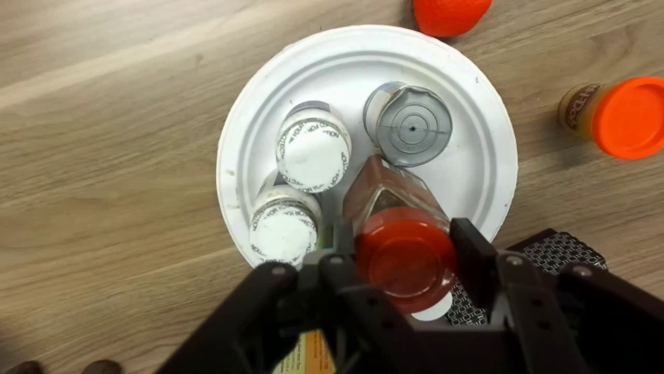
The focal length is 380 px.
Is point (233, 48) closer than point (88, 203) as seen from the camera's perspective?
Yes

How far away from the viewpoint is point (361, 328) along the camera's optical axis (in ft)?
0.286

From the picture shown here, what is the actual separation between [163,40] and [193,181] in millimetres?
102

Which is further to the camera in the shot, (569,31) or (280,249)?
(569,31)

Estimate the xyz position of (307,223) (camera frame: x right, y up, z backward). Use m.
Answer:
(-0.015, -0.019, -0.217)

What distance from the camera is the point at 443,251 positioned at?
155 mm

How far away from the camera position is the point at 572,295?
11.5cm

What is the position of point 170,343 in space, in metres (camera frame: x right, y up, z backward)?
(-0.146, -0.137, -0.339)

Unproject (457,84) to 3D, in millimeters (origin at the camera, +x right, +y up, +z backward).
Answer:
(84, 71, -257)

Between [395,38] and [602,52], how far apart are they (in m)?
0.156

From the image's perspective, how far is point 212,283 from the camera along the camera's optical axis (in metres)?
0.322

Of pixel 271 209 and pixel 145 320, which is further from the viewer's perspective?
pixel 145 320

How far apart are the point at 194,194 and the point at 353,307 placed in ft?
0.766

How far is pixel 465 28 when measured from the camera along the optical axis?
0.769 ft

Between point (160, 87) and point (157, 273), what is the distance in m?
0.151

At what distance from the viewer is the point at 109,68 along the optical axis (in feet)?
0.873

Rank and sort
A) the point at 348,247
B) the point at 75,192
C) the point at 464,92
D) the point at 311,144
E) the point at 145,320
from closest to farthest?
the point at 348,247 < the point at 311,144 < the point at 464,92 < the point at 75,192 < the point at 145,320

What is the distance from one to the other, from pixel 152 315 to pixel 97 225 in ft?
0.295

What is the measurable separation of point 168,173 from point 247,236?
0.077 meters

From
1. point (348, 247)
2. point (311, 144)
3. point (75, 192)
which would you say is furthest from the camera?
point (75, 192)

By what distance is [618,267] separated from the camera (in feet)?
1.093

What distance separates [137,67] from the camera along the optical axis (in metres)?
0.266

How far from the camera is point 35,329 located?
32.9cm
